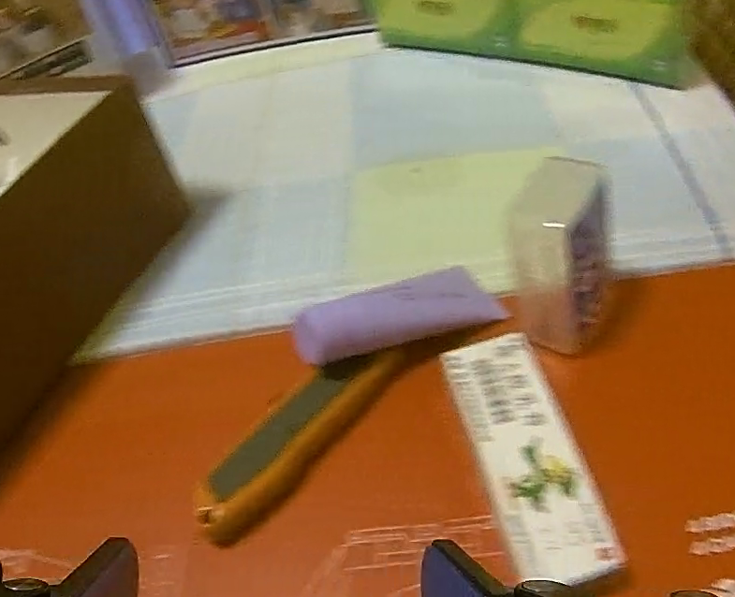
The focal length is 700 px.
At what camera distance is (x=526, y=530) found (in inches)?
10.10

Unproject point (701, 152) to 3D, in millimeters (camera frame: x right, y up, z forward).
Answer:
(228, 104, 431)

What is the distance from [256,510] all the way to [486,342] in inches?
5.25

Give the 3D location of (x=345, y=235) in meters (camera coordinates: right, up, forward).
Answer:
(-0.014, 0.040, 0.438)

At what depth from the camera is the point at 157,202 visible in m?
0.454

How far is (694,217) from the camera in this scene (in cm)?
39.1

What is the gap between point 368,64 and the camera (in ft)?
1.935

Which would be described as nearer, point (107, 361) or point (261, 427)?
point (261, 427)

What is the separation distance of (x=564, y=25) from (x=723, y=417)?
32.5 cm

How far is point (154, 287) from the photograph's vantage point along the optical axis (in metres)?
0.441

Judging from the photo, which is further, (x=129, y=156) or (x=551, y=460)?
(x=129, y=156)

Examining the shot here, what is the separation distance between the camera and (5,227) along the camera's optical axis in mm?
346

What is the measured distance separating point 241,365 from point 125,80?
196mm

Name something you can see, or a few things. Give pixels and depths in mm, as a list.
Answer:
- red cardboard (704, 413): 304 mm
- knife (292, 441): 318 mm

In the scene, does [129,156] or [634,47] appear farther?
[634,47]

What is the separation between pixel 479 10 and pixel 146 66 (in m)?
0.329

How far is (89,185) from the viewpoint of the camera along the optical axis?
39.4 cm

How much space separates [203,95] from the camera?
0.613 m
